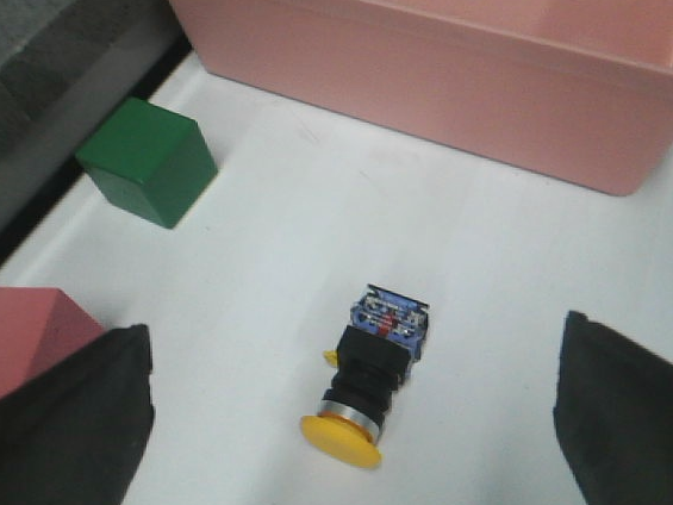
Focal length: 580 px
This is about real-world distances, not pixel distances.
- distance point (36, 222) and point (33, 442)
- ~32.4 cm
- How far away from the viewer does point (636, 268) sit?
- ~30.1 cm
- What is the distance between the camera and point (36, 222)?
- ~35.8 cm
- Let me know the depth of point (453, 81).
- ~30.0 cm
- Say whether point (478, 499) sits closer to the lens than point (33, 442) does.
- No
- need distance point (636, 268) to point (478, 499)
- ~14.3 cm
